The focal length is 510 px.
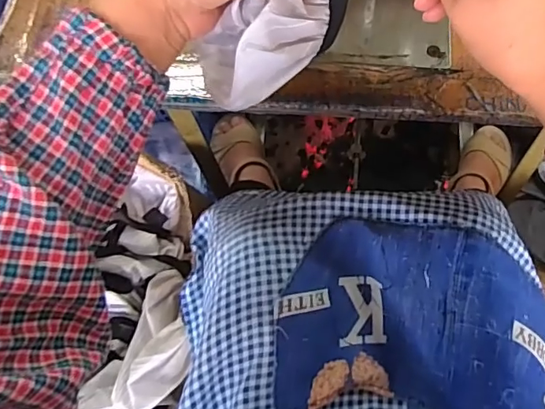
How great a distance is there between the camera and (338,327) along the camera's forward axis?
0.48 m

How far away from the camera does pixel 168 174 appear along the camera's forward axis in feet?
1.96

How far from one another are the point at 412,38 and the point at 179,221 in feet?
1.35

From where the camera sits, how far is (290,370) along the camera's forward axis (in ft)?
1.51

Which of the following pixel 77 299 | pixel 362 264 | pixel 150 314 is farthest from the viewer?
pixel 150 314

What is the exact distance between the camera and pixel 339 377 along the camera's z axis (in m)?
0.47

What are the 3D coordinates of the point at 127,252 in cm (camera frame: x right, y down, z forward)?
(-16.6, 5.3, 66.7)

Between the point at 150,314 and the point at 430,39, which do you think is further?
the point at 150,314

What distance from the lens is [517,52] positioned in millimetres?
252

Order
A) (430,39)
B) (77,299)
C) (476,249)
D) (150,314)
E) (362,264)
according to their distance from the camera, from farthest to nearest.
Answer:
(150,314) > (362,264) > (476,249) > (430,39) > (77,299)

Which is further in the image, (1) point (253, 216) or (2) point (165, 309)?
(2) point (165, 309)

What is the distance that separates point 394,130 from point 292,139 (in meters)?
0.24

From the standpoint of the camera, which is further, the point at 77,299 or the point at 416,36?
the point at 416,36

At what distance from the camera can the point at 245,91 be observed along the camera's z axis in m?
0.31

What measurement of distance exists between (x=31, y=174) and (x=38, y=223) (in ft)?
0.08

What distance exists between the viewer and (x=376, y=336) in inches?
19.40

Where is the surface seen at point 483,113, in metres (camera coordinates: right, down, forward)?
(0.162, -0.070, 0.361)

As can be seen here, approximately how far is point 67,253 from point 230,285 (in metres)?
0.19

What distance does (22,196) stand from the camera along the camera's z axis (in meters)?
0.28

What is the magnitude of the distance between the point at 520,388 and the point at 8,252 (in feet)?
1.20

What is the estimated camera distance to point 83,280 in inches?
12.10

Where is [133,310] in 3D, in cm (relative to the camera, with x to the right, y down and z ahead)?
(-15.0, 11.6, 64.0)

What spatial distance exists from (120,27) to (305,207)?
25.2 cm
